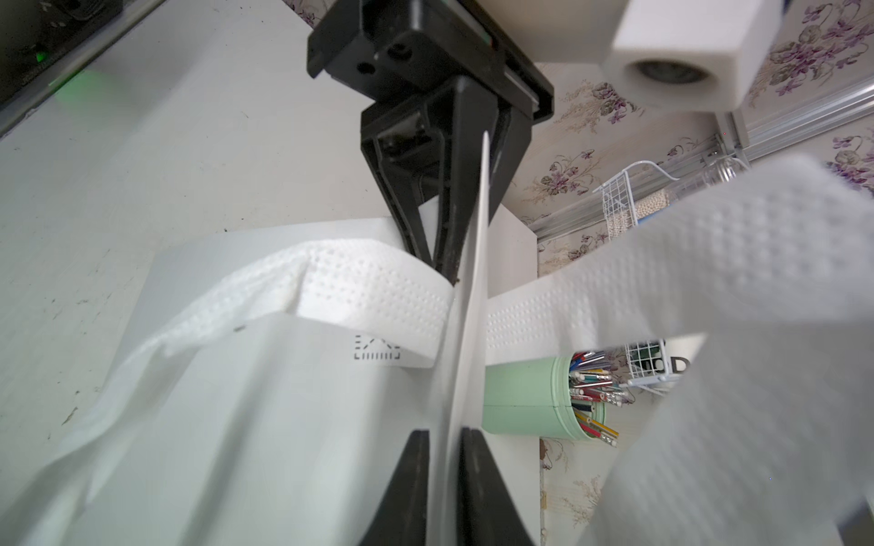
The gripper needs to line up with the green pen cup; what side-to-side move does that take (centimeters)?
11.0 centimeters to the right
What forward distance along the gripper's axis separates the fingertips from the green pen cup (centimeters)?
about 22.4 centimeters
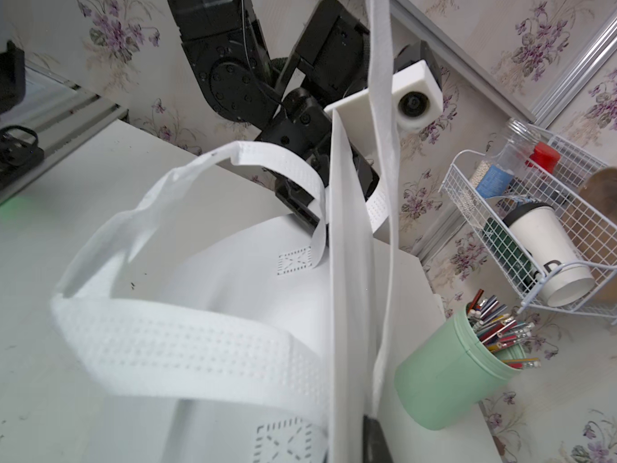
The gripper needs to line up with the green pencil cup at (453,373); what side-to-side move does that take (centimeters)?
12.8 centimeters to the right
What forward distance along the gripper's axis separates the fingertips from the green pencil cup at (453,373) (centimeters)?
about 22.9 centimeters
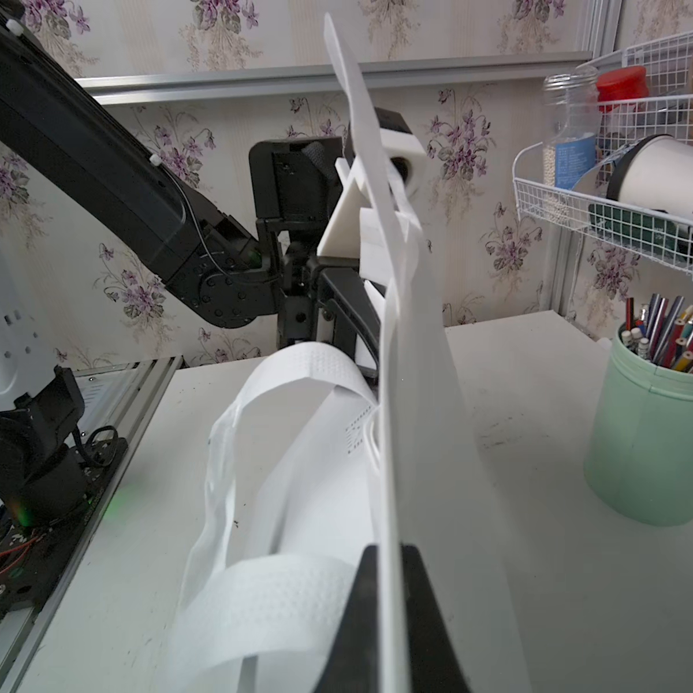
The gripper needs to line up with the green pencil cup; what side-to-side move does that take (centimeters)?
22.9 centimeters to the right
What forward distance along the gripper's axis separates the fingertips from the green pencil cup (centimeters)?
about 20.0 centimeters
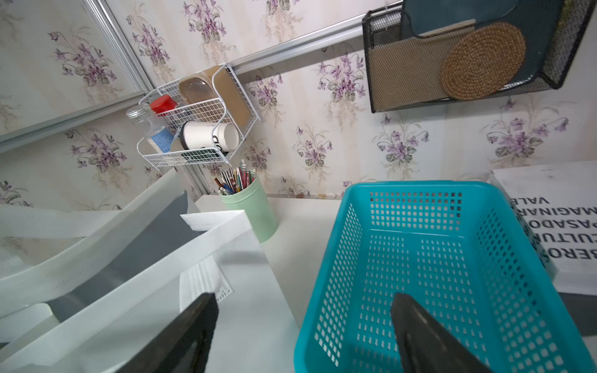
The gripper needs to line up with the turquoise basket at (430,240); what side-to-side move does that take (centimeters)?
26.2 centimeters to the right
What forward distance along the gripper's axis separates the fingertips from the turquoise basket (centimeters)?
about 27.6 centimeters
